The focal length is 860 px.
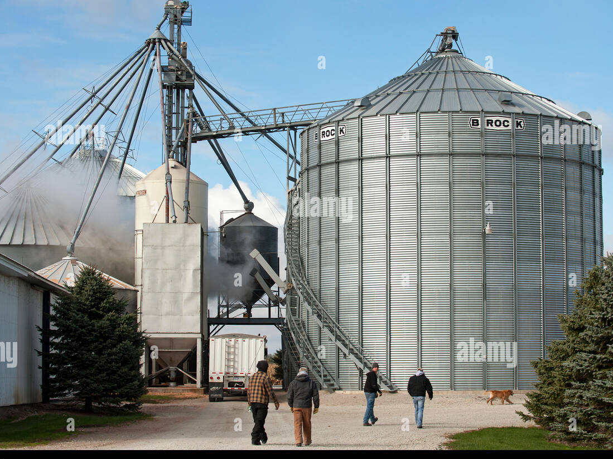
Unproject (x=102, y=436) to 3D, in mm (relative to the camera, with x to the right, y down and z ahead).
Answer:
(-6263, 6376, 26539)

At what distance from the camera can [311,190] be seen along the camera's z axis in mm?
51798

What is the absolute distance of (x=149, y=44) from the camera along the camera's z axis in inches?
2663

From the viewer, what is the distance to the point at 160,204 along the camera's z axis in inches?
2464

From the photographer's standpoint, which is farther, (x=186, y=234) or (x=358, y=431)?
(x=186, y=234)

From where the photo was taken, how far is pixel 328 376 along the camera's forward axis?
48.1 metres

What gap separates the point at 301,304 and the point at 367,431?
82.9 ft

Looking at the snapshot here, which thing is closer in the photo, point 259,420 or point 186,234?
point 259,420

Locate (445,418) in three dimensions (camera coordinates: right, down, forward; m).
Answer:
(5.32, 7.25, 32.87)

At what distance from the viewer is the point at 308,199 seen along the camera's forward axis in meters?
52.1

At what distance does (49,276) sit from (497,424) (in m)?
34.9

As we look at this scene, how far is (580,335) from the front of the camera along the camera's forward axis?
2295 centimetres

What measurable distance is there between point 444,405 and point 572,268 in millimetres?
11728

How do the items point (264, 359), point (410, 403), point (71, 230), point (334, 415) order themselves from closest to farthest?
point (334, 415), point (410, 403), point (264, 359), point (71, 230)

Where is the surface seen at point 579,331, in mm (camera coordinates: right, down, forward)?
(8253, 3074, 25867)

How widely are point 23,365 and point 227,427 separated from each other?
1090cm

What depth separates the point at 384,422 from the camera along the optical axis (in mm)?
31181

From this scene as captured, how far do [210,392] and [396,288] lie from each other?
40.1 ft

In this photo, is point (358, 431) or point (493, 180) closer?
point (358, 431)

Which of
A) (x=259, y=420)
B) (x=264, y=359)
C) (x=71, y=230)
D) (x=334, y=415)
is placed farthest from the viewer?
(x=71, y=230)

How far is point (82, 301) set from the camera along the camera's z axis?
35943 millimetres

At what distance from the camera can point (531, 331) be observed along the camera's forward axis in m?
46.1

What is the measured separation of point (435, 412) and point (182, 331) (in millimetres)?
22991
